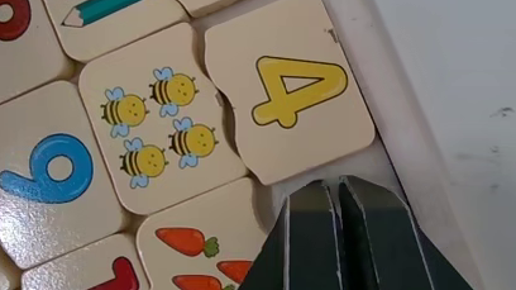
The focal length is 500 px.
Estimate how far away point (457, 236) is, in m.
0.105
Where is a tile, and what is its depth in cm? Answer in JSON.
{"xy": [276, 58], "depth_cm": 10.7}
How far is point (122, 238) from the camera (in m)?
0.108
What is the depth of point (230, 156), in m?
0.107
